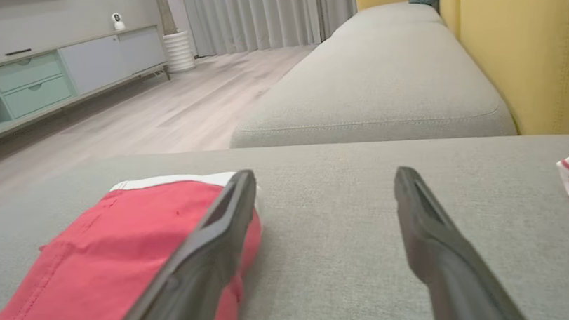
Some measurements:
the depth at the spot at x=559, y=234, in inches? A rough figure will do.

9 in.

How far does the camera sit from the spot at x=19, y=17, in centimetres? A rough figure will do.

236 cm.

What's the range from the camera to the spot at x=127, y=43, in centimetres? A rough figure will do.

278 cm.

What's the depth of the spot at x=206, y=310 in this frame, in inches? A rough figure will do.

3 in.

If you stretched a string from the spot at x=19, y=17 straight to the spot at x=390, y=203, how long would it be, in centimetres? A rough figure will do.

292 cm.

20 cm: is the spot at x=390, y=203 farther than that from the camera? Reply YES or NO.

YES.

